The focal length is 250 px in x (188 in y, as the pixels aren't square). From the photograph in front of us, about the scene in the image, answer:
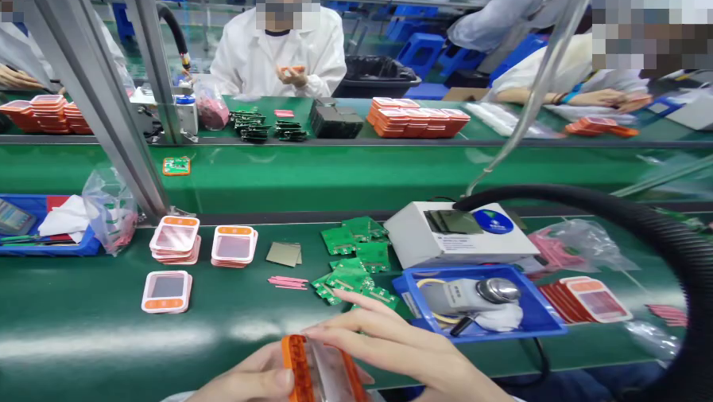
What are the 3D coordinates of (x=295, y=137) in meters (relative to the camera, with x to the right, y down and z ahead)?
(-0.167, -0.234, 0.728)

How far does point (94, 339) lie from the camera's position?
224mm

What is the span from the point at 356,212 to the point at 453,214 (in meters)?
0.172

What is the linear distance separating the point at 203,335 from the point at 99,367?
0.141 m

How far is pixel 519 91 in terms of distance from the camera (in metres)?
1.330

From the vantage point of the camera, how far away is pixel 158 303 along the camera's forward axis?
0.891ft

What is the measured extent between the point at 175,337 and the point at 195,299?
0.243ft

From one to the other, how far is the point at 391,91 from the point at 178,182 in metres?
1.207

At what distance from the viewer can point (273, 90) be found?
1.060 m

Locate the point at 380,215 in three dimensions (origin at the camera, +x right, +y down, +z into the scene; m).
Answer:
(0.044, 0.044, 0.608)

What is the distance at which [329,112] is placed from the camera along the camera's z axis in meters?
0.784

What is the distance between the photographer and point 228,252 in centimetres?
33.8

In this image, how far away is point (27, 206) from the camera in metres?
0.278

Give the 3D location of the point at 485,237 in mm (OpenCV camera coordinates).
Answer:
(186, 81, 502)

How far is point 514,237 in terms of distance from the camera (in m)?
0.529

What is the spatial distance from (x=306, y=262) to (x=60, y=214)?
1.451ft

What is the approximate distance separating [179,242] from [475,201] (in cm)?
46.9

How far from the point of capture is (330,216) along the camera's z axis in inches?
22.18
